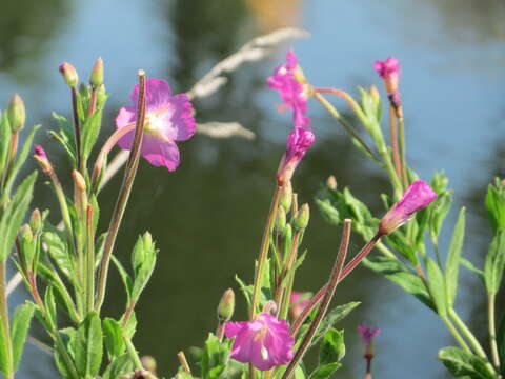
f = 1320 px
From this photo, how wide is the pink flower at <159, 123>?
(1) 1.0 inches (2) 0.4 inches
Answer: 1
Tell me how long the flower bud at <407, 206> is, end to end.
(1) 1.7 inches (2) 0.8 inches
Answer: 2
Measure longest side of the green stem at <122, 193>.
(1) 5.5 inches (2) 2.6 inches (3) 1.2 inches
Answer: 2
distance from the flower bud at <407, 206> to the pink flower at <159, 123>?
(1) 6.9 inches (2) 3.2 inches
Answer: 2
From the camera, how far is the pink flower at <159, 123>?
(1) 16.2 inches (2) 25.1 inches (3) 39.1 inches
Answer: 1
